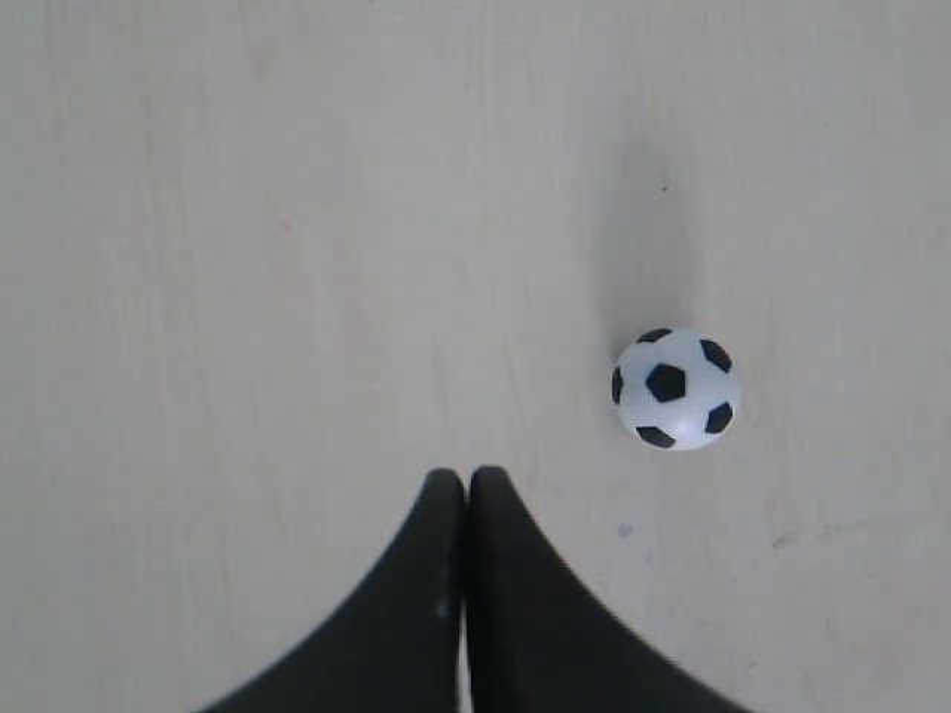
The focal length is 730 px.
(1) how much further does the gripper need to advance to be level with the ball at pixel (678, 388)
A. 4 centimeters
B. 8 centimeters
Solution: B
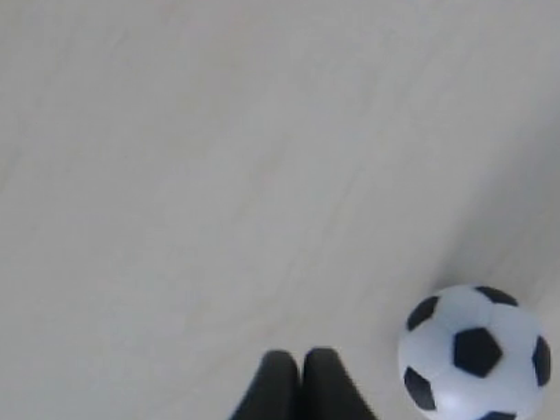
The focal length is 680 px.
(2) how much further does the gripper need to advance to be level with the soccer ball at pixel (474, 360)
A. 8 centimeters
B. 3 centimeters
C. 5 centimeters
Solution: B
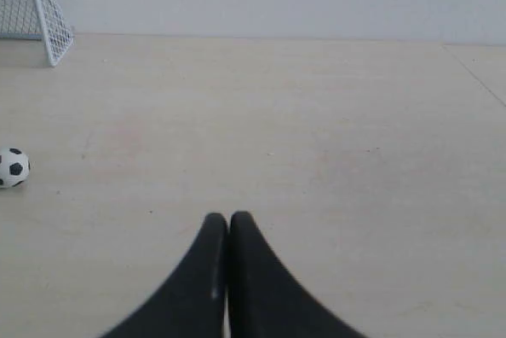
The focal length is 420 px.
(3) how much further does the gripper need to advance to be level with the soccer ball at pixel (8, 167)
A. 11 centimeters
B. 23 centimeters
C. 33 centimeters
D. 16 centimeters
Solution: B
